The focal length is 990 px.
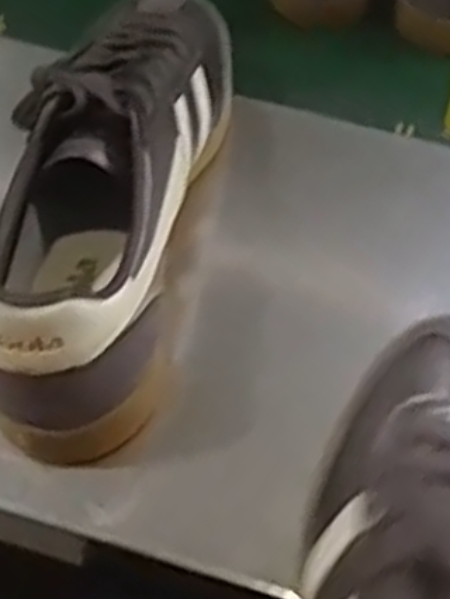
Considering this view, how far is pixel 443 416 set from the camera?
330 mm

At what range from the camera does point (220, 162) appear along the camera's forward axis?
57.6 centimetres

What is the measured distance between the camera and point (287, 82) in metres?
0.630

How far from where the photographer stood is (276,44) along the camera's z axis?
0.668 metres

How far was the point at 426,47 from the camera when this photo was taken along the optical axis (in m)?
0.648

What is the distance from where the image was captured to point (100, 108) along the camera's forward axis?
0.455m

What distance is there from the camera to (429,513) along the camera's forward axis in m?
0.290

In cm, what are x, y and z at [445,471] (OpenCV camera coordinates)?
(6.8, 5.3, 31.0)

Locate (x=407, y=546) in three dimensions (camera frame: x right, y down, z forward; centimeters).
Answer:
(5.2, 6.9, 28.8)

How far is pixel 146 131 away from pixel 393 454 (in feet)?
0.648

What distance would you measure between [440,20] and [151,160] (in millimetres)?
280

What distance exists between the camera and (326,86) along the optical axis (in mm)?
646

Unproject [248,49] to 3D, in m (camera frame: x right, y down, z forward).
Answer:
(0.014, -0.165, 0.645)

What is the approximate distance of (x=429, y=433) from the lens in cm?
32.2
